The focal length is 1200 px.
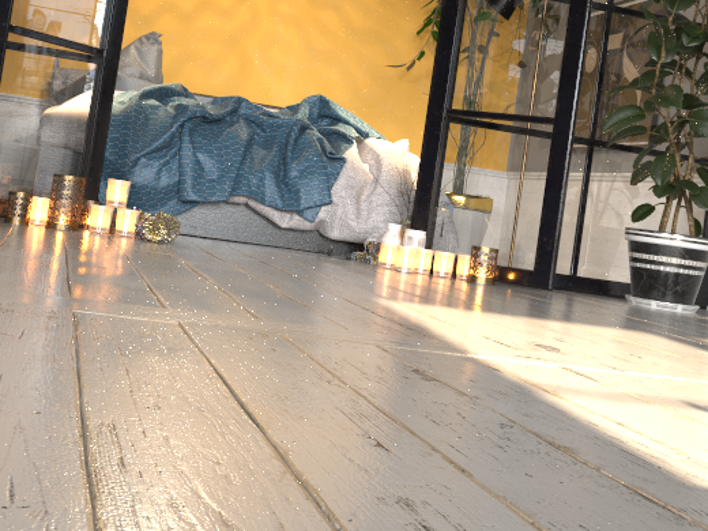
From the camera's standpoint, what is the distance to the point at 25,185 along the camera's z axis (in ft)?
14.0

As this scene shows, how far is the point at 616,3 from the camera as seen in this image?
5.05 m

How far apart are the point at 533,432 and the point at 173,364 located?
0.42 metres

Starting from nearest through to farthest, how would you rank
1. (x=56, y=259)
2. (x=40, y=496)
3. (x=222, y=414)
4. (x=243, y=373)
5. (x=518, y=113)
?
(x=40, y=496) → (x=222, y=414) → (x=243, y=373) → (x=56, y=259) → (x=518, y=113)

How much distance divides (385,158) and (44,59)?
1689 mm

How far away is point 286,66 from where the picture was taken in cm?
741

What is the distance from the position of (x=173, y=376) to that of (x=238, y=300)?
105 centimetres

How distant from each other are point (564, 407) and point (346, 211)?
3695 millimetres

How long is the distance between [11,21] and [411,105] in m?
3.84

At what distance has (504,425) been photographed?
4.35 feet

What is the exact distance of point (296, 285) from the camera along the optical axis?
306 centimetres

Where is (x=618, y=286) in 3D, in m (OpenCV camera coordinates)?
(1.13, 0.09, 5.13)

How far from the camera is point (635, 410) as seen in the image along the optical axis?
1596 millimetres

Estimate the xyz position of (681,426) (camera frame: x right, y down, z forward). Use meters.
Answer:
(0.41, 0.20, 1.50)

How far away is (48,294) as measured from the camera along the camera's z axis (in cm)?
199

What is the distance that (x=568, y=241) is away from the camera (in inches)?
200

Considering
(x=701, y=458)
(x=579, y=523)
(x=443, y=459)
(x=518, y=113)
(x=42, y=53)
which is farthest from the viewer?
(x=518, y=113)

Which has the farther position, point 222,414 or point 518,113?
point 518,113

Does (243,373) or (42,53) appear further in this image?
(42,53)

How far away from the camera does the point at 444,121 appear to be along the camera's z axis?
16.0 ft

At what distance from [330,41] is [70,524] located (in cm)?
691

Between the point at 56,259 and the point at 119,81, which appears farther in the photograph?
the point at 119,81

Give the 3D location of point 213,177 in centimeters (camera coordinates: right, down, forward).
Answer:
(-59, -37, 507)
